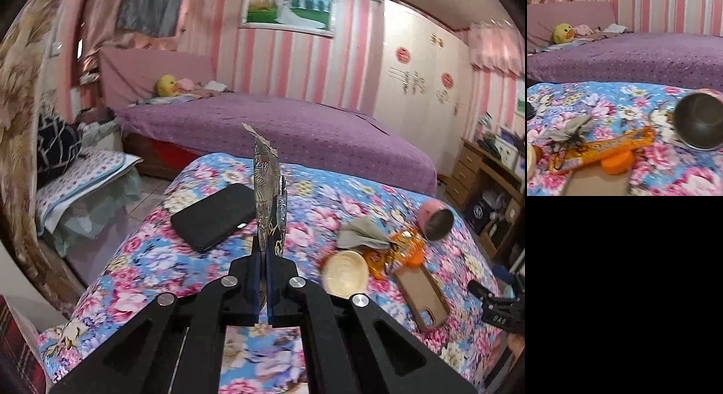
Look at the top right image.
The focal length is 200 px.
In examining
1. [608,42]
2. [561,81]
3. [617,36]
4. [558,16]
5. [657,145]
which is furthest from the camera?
[617,36]

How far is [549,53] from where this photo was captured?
1.49 meters

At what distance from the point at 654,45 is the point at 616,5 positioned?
213.2 cm

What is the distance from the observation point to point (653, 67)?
38.39 inches

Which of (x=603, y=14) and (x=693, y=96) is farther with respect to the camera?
(x=603, y=14)

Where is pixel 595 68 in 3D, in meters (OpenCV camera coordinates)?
(-0.174, -0.170, 1.111)

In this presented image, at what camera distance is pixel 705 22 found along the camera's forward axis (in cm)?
250.3

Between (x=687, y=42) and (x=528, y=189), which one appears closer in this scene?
(x=528, y=189)

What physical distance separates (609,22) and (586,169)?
2948mm

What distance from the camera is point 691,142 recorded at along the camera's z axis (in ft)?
0.80

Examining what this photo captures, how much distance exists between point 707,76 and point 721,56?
0.15 metres

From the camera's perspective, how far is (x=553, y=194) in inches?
7.82

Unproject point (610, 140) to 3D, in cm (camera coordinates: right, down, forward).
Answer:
(-2.1, 5.8, 27.0)

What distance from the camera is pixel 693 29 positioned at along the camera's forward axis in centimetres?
261.2

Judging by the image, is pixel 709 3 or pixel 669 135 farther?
pixel 709 3

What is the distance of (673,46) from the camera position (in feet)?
3.96

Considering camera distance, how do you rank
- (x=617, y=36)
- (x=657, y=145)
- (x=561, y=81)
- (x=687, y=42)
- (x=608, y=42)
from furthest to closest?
(x=617, y=36) → (x=608, y=42) → (x=687, y=42) → (x=561, y=81) → (x=657, y=145)

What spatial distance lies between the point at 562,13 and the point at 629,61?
5.021 ft

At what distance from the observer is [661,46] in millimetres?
1193

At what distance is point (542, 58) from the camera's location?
4.543 ft

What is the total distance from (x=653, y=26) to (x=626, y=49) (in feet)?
6.25

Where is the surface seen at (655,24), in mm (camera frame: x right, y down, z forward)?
(393, -1122, 2836)

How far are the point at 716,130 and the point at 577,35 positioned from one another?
2139 mm
